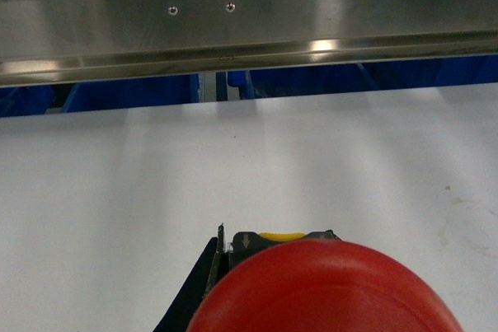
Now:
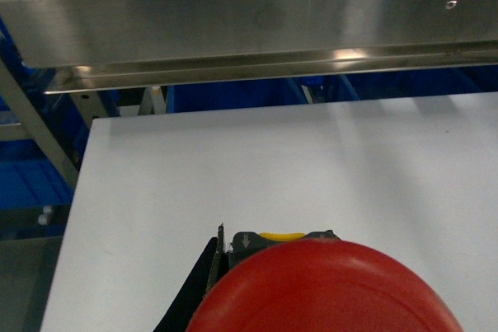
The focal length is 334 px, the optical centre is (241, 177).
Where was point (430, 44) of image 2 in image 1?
[174, 49]
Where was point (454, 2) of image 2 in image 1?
[175, 8]
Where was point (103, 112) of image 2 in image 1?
out of view
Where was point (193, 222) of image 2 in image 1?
out of view
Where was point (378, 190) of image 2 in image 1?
[135, 198]
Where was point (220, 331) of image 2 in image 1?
on the gripper
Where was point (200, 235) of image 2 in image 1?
out of view
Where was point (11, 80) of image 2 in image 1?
out of view
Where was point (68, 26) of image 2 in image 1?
out of view
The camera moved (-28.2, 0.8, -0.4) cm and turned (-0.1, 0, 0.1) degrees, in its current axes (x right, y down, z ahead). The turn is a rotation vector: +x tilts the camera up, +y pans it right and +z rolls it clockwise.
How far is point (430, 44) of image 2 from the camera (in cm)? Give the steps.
Same point in image 1: (174, 49)
Lens distortion: small
Without the rotation = (174, 49) rotated by (0.1, 0, -0.1) degrees = (174, 48)
Disparity in x = 174 - 430 = -256 px
Pixels from centre = 174 - 241 = -67 px
Depth = (focal length * move right - pixels from centre * move ahead) / disparity = (334 * (-28.2) - (-67) * (-0.4)) / (-256) = (-9418.8 - 26.8) / (-256) = -9445.6 / (-256) = 36.9 cm
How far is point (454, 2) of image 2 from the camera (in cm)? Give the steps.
Same point in image 1: (175, 8)
Lens distortion: small
Without the rotation = (175, 8) rotated by (0.1, 0, -0.1) degrees = (175, 7)
Disparity in x = 175 - 454 = -279 px
Pixels from centre = 175 - 241 = -66 px
Depth = (focal length * move right - pixels from centre * move ahead) / disparity = (334 * (-28.2) - (-66) * (-0.4)) / (-279) = (-9418.8 - 26.4) / (-279) = -9445.2 / (-279) = 33.9 cm
